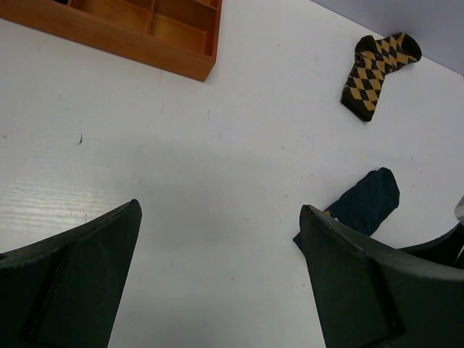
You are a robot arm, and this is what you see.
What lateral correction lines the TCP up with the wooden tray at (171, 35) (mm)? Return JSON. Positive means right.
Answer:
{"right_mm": -84}
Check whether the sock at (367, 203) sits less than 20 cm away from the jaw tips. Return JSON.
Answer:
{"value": false}
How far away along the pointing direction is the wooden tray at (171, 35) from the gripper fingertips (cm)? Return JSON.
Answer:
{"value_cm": 32.9}
